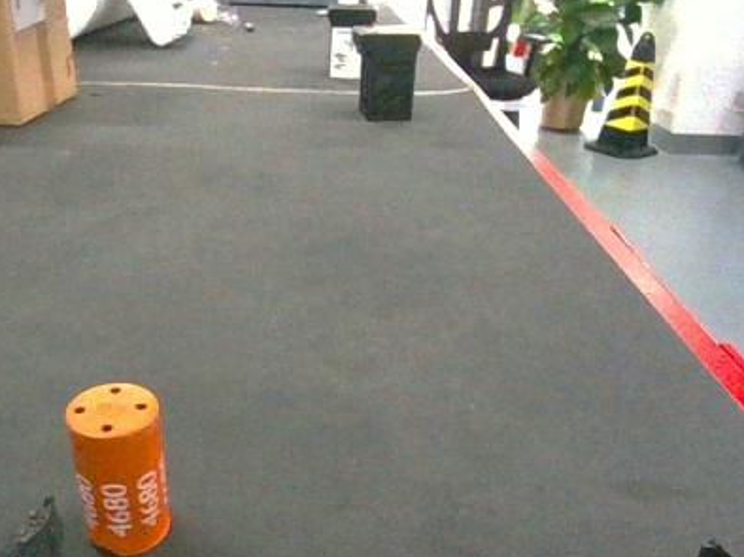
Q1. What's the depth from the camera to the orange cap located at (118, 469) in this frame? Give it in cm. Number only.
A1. 36.0

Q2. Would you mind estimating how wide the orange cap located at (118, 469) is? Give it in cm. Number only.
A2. 4.3

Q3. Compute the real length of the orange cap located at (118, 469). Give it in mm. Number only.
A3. 90

